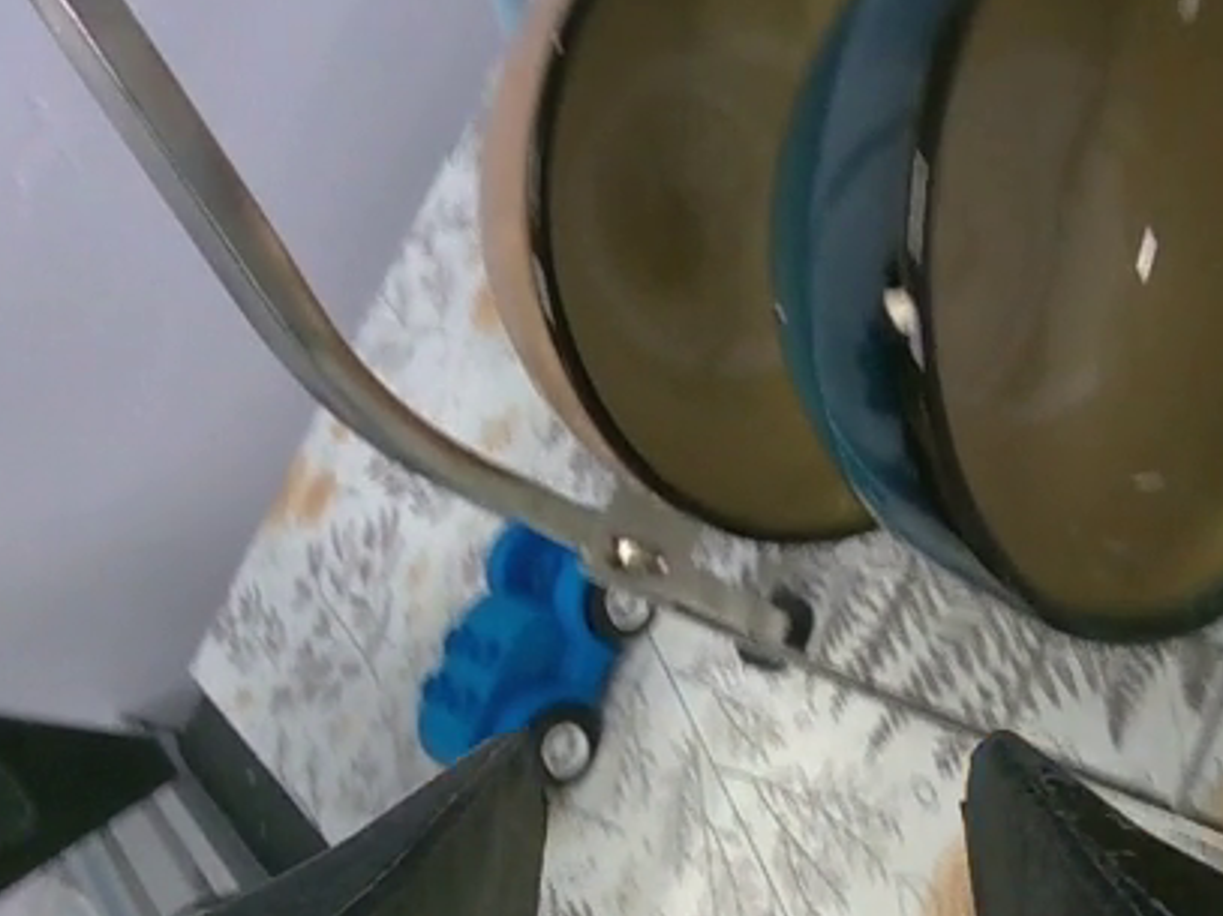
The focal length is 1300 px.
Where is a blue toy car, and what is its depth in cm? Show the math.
Pixel: (536, 641)
Opposite edges: (452, 631), (602, 701)
Size in the image = sqrt((602 - 452)**2 + (701 - 631)**2) = 166 px
True size ~ 5.1 cm
Depth = focal length * true size / size in the image = 1300 * 5.1 / 166 = 39.9 cm
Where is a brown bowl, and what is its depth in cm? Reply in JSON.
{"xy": [677, 19], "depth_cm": 24.2}
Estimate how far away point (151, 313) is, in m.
0.608
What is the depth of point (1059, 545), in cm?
20.5
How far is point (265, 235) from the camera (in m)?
0.242
